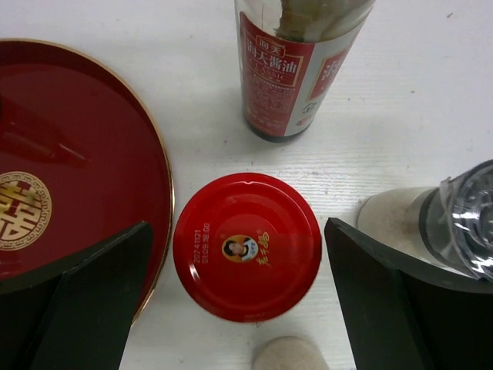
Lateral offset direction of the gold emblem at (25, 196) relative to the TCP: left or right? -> left
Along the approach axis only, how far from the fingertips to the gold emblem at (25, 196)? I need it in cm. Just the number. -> 8.7
